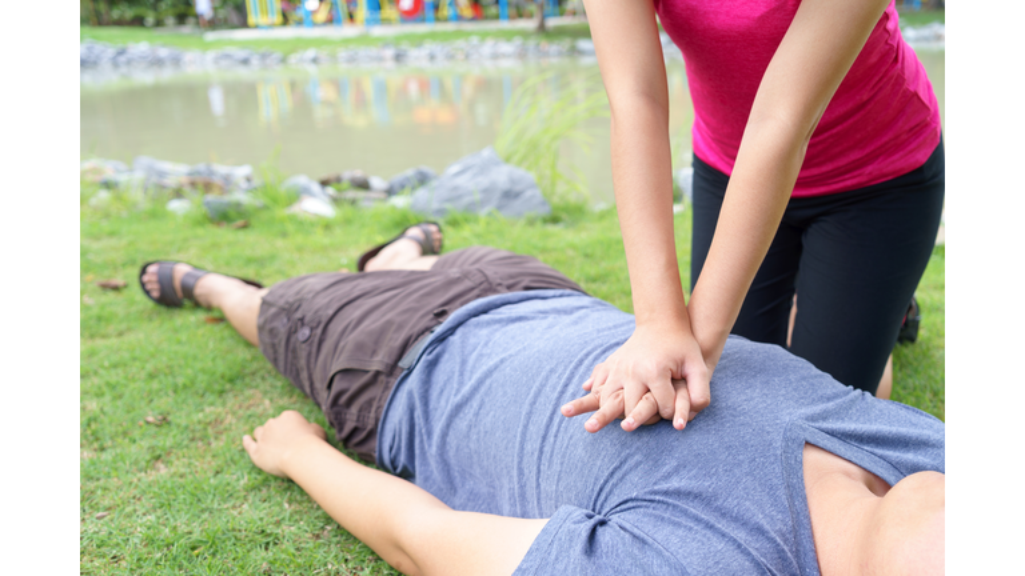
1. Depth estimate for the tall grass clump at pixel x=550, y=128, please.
~112in
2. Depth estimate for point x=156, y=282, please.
~74in
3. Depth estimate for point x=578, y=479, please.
~42in
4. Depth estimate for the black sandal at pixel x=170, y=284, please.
~74in
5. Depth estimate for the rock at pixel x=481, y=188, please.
~102in
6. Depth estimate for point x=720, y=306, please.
~42in
